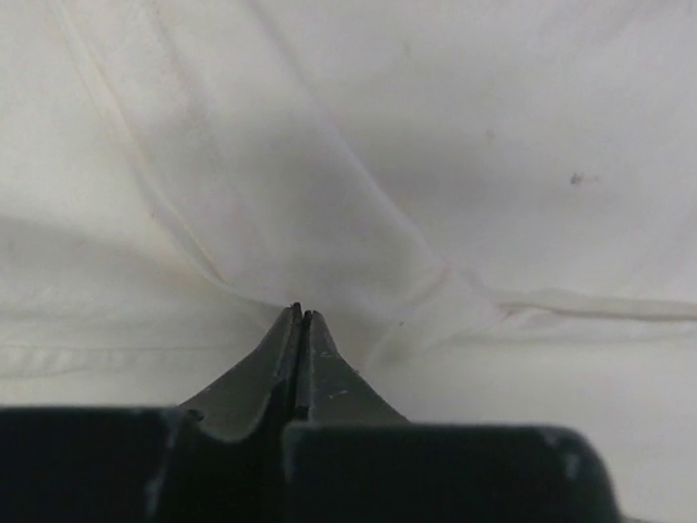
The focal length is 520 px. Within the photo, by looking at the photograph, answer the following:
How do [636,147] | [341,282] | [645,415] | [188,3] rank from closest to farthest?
[188,3] → [341,282] → [636,147] → [645,415]

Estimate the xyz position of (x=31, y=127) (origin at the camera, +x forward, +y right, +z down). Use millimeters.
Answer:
(133, -84, -36)

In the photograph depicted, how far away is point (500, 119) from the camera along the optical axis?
7.11 inches

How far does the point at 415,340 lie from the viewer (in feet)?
0.606

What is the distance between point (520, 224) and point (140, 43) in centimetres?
13.8

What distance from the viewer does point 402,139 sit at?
0.170 meters

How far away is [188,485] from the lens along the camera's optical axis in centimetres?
4.0

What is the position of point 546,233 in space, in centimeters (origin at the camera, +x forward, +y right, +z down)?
(19.5, 7.3, -1.0)

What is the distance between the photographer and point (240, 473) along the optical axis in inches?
1.87

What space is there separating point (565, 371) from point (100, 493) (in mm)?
211

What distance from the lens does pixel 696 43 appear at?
20.0cm

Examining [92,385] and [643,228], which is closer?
[92,385]

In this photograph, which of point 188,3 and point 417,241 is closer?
point 188,3

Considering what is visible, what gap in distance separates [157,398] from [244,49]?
0.362 feet

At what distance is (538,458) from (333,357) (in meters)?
0.075

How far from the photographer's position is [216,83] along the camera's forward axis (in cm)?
14.9

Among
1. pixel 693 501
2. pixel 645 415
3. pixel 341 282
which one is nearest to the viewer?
pixel 341 282

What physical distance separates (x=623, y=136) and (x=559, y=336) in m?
0.079

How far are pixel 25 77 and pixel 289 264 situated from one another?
8.9cm

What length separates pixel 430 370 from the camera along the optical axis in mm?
192

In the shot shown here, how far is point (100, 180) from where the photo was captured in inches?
5.62

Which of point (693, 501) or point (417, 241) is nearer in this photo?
point (417, 241)

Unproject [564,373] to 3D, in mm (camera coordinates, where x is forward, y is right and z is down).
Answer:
(212, 87, 45)
